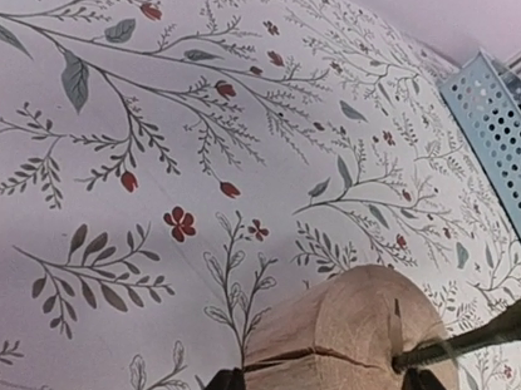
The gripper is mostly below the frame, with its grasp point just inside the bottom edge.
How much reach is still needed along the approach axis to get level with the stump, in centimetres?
Estimated 3.1 cm.

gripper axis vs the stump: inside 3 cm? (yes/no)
no

